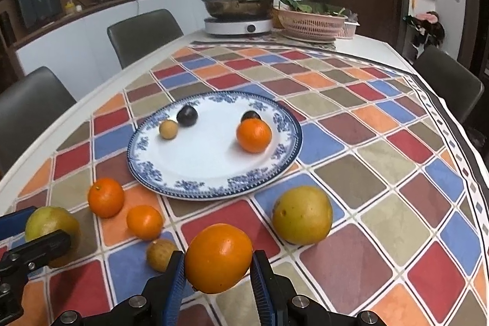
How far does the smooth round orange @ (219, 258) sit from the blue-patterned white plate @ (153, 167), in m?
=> Around 0.180 m
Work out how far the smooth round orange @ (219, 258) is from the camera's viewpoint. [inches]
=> Around 4.1 in
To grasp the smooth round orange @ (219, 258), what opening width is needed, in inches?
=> Around 1.4 in
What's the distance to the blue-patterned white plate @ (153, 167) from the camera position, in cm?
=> Around 25.9 cm
